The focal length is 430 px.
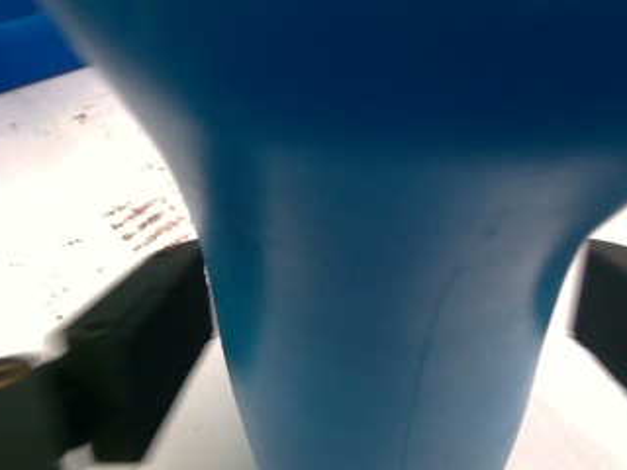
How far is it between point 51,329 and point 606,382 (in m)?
0.216

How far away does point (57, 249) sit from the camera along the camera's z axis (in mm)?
214

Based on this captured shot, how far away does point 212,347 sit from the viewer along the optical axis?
0.170 metres

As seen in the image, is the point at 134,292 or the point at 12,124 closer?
the point at 134,292

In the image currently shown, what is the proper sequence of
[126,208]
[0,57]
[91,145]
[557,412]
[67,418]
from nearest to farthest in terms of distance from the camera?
[67,418], [557,412], [126,208], [91,145], [0,57]

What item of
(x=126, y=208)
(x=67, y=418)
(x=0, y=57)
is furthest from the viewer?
(x=0, y=57)

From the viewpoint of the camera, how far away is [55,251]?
214 millimetres

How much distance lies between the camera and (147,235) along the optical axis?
0.218m

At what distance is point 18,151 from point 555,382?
320 mm

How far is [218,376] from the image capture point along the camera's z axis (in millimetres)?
160

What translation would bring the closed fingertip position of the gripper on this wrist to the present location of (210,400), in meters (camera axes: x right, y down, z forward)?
(-0.055, 0.050, 0.043)

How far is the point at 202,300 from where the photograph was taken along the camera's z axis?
0.091 meters

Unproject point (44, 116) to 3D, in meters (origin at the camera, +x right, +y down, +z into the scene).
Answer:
(-0.186, -0.083, 0.312)

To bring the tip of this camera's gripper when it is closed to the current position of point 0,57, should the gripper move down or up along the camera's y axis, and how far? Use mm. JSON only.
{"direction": "up", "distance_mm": 138}

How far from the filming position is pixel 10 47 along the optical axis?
1.085ft

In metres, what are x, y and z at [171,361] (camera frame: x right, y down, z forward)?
(-0.025, 0.022, 0.077)

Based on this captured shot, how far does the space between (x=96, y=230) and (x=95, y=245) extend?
0.47 inches

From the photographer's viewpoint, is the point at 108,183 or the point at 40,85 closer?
the point at 108,183

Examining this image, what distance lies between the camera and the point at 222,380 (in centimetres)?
15.9

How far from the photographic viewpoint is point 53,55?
0.351m

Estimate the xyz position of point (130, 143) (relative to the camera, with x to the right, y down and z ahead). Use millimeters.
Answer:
(-116, -58, 281)

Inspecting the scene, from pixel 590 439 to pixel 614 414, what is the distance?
0.047 feet

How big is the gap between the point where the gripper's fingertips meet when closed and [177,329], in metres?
0.054

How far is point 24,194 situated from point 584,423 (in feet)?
0.944

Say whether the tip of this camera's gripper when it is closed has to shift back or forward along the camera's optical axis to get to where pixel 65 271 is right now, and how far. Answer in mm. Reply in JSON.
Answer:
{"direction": "forward", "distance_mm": 93}

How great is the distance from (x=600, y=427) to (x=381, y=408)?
0.114m

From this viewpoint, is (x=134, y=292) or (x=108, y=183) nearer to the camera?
(x=134, y=292)
